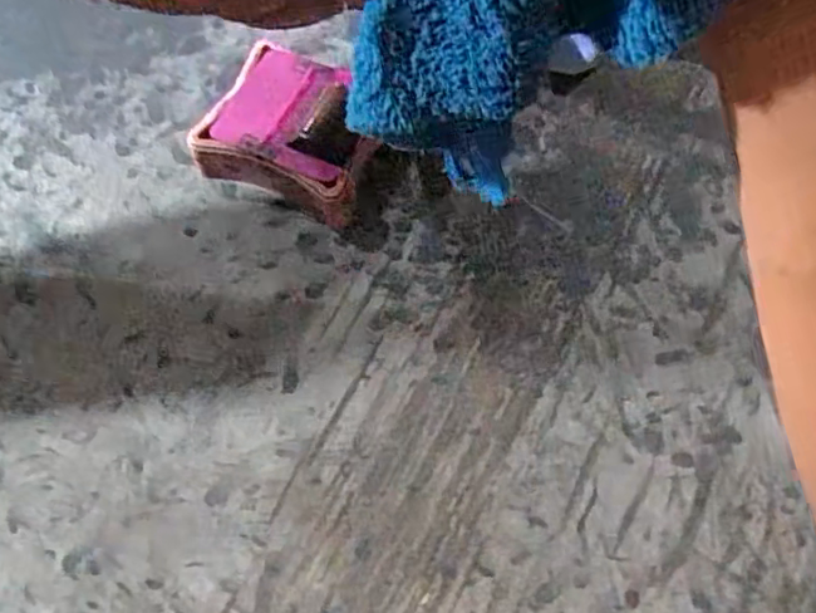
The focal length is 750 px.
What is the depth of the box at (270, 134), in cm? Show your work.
Edges: (186, 135), (355, 202)
True span ≈ 12.5 cm
Apparent span = √((355 − 186)² + (202 − 135)²) = 182 px
Depth = focal length × true span ÷ apparent span = 750 × 12.5 ÷ 182 = 51.5 cm
